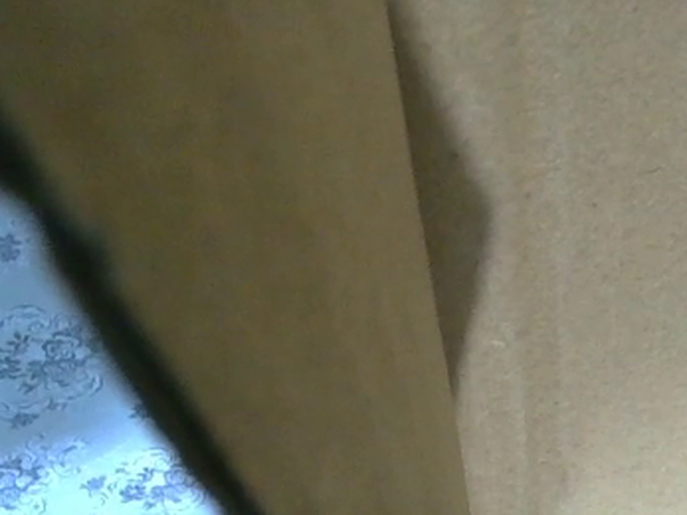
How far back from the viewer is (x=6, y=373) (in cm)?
36.9

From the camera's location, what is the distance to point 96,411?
0.398 m

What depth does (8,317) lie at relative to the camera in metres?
0.352

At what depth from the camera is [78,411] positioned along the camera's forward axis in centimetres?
39.5

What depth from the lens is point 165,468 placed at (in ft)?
1.440
